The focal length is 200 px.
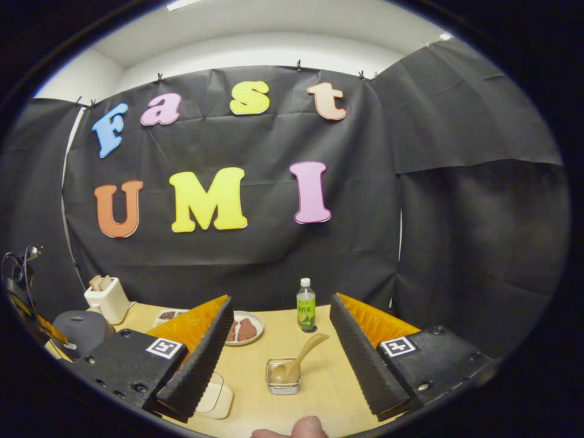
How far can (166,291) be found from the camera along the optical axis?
71.8 centimetres

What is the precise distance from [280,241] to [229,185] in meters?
0.350

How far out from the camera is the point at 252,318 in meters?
0.599

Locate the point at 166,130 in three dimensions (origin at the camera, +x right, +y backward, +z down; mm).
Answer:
(-589, -696, -489)

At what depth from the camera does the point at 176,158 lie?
731 mm

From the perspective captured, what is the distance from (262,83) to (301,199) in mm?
752

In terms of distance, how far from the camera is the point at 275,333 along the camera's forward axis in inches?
21.02

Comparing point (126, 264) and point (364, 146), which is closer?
point (126, 264)

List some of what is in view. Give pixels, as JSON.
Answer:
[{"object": "small wire chopstick holder", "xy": [283, 375]}]

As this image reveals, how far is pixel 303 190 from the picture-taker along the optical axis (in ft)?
2.748

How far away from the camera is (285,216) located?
828 millimetres

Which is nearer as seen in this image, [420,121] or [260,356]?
[260,356]

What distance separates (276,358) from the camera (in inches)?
16.30

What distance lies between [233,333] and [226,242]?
42.4 centimetres

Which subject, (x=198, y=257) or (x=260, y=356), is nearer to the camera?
(x=260, y=356)

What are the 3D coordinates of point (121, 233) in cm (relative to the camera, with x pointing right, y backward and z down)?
(-77.9, -63.9, 7.0)

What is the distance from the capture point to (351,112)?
2.887 feet

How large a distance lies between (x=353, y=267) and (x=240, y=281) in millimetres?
524
